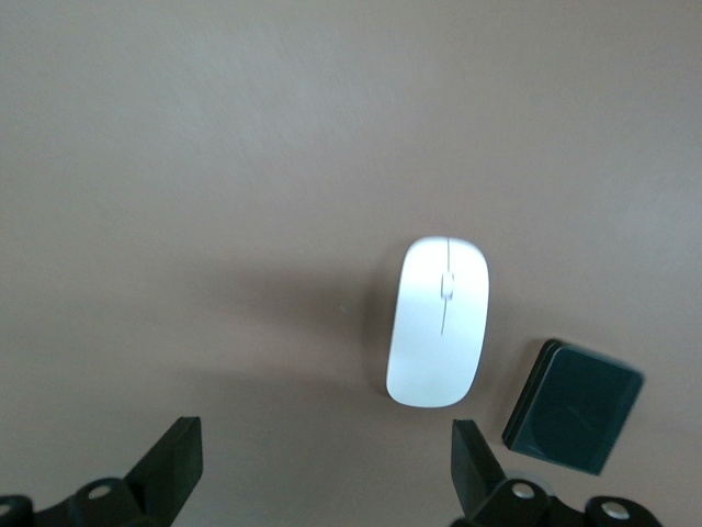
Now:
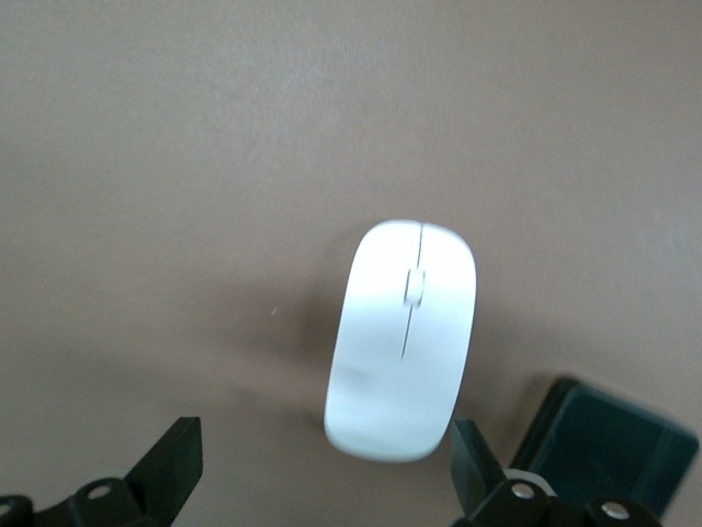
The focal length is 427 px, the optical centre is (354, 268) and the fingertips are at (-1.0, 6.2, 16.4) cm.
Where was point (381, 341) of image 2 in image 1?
[425, 325]
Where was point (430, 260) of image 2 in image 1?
[456, 266]
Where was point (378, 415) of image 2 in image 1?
[425, 377]
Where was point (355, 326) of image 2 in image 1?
[407, 316]
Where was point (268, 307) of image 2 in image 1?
[338, 306]
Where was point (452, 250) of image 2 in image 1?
[471, 257]
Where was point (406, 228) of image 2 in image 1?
[437, 243]
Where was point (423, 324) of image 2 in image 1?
[455, 311]
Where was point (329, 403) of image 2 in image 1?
[389, 372]
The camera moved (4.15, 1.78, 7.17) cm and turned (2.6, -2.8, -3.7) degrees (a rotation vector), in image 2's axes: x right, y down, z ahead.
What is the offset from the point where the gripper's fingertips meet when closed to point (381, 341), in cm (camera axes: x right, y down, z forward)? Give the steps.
In image 1: (425, 325)
Lens distortion: small
Corrected for the turn = (425, 325) rotated by (-2.6, 2.8, 3.7) degrees = (443, 351)
Shift in x = 443 - 381 = 62 px
Pixels from centre = 443 - 354 = 89 px
Depth = (focal length * move right - pixels from centre * move ahead) / shift = (427 * 4.15 - 89 * 7.17) / 62 = (1772.05 - 638.13) / 62 = 1133.92 / 62 = 18.3 cm
Right of the camera = (x - centre x) * depth / focal length = (381 - 354) * 18.3 / 427 = 1.2 cm
Down from the camera = (y - centre y) * depth / focal length = (341 - 268) * 18.3 / 427 = 3.1 cm
From the fingertips = (right, down, depth) - fingertips = (1.2, 3.1, 18.3) - (-1.0, 6.2, 16.4) = (2.2, -3.1, 1.9) cm
Would the fingertips close on that exact spot? no
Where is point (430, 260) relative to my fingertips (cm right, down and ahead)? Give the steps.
In image 1: (456, 266)
Lens distortion: small
Corrected for the turn = (456, 266) rotated by (-2.6, 2.8, 3.7) degrees = (478, 293)
Shift in x = 478 - 430 = 48 px
Pixels from centre = 478 - 354 = 124 px
Depth = (focal length * move right - pixels from centre * move ahead) / shift = (427 * 4.15 - 124 * 7.17) / 48 = (1772.05 - 889.08) / 48 = 882.97 / 48 = 18.4 cm
Right of the camera = (x - centre x) * depth / focal length = (430 - 354) * 18.4 / 427 = 3.3 cm
Down from the camera = (y - centre y) * depth / focal length = (260 - 268) * 18.4 / 427 = -0.3 cm
From the fingertips = (right, down, depth) - fingertips = (3.3, -0.3, 18.4) - (-1.0, 6.2, 16.4) = (4.3, -6.5, 2.0) cm
Would the fingertips close on that exact spot? no
